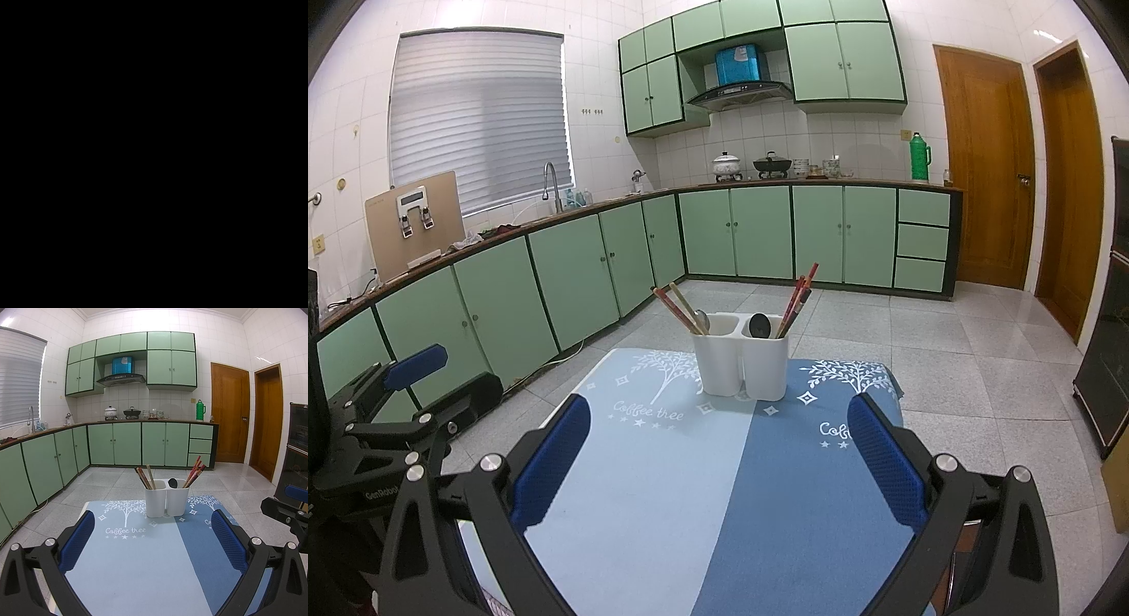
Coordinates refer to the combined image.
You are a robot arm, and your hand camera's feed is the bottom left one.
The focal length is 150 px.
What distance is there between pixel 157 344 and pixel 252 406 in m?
2.172

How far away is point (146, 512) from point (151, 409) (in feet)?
7.838

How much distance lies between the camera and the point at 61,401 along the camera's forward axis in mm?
2091

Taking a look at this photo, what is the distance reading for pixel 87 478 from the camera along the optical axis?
1.968m

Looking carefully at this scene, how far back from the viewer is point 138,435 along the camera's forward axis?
222.3 cm

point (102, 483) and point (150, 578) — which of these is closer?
point (150, 578)

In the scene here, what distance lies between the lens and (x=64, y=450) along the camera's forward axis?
1.635m

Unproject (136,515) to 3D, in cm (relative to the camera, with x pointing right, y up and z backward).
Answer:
(-6.4, -19.7, -50.6)

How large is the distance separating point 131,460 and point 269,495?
2196 millimetres

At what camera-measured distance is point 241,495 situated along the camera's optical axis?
1.537 meters

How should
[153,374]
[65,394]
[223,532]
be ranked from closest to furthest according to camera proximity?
[223,532], [153,374], [65,394]

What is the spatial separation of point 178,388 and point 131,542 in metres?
2.442

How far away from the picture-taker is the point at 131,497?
154.9cm

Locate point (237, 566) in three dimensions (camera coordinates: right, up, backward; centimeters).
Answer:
(5.6, -6.8, -6.5)

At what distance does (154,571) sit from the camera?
0.286m

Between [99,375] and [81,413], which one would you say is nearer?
[99,375]

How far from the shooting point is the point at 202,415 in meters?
2.103
